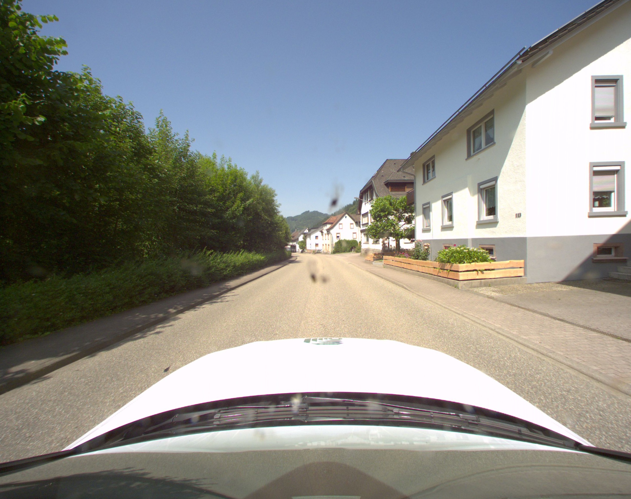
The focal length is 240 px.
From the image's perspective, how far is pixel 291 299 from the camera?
7.32 m

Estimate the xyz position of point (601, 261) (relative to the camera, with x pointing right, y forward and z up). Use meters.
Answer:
(9.64, 8.07, -0.45)

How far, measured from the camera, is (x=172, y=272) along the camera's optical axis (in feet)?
27.3

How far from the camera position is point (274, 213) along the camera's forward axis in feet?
85.7

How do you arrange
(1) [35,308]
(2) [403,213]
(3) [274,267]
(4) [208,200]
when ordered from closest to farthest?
(1) [35,308] < (4) [208,200] < (3) [274,267] < (2) [403,213]

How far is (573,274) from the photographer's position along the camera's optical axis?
813cm

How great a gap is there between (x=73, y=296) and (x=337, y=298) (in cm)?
633

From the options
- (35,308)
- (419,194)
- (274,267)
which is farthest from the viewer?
(274,267)

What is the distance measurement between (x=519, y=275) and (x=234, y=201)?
1945 cm

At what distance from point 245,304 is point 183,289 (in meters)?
3.79

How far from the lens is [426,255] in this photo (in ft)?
51.9

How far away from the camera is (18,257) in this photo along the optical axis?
612 cm

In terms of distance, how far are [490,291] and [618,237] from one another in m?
5.16

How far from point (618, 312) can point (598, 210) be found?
218 inches

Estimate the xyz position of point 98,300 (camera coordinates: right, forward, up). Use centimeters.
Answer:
(-524, 560, -123)

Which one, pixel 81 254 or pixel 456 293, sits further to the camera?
pixel 81 254

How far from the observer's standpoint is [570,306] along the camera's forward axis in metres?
5.50

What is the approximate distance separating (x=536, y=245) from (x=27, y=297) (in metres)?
13.5

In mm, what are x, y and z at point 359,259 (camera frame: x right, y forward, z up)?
(5027, 30251, -1436)

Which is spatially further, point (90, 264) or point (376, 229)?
point (376, 229)

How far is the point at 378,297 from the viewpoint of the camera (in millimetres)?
7507

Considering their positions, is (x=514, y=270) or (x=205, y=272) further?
(x=205, y=272)

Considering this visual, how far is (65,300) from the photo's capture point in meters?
4.92
